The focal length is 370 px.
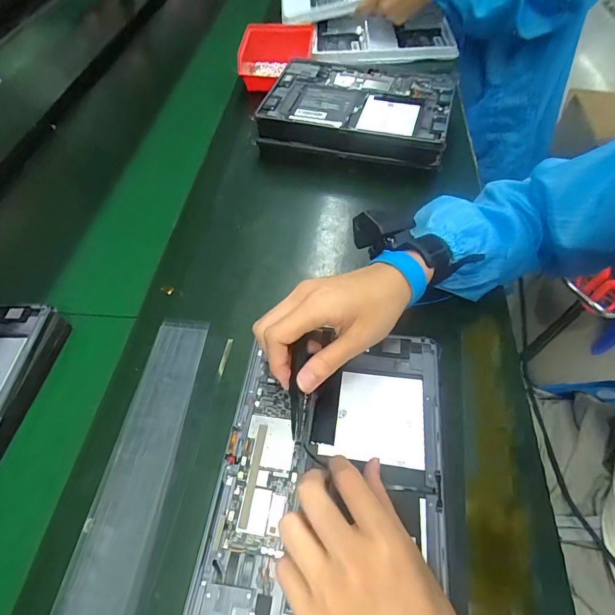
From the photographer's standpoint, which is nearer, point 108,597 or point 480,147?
point 108,597

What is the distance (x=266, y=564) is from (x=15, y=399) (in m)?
0.28

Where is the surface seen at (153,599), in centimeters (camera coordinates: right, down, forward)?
(-10.9, 20.7, 26.5)

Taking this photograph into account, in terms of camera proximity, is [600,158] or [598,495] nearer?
[600,158]

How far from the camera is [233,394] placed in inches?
14.42

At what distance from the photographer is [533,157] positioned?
94.3 centimetres

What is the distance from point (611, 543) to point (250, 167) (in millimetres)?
585

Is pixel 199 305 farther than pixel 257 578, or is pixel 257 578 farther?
pixel 199 305

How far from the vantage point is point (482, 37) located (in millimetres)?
710

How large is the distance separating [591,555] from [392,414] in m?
0.25

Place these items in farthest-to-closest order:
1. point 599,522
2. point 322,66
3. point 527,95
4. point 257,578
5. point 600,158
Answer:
point 527,95
point 322,66
point 599,522
point 600,158
point 257,578

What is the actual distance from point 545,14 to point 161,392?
858mm

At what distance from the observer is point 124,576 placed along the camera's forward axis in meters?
0.27

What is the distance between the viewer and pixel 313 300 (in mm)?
283

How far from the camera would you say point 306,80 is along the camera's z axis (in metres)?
0.58

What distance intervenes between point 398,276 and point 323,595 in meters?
0.22

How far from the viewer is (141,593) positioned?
26.7 centimetres

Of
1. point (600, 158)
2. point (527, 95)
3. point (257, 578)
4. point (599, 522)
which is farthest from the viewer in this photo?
point (527, 95)

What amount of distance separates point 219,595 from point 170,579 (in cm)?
5.3

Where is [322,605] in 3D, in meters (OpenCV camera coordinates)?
(0.008, 0.156, 0.195)

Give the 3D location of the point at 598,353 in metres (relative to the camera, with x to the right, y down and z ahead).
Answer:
(0.759, 0.119, 0.973)

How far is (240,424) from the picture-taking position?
0.31 metres

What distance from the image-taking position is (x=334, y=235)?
0.46m
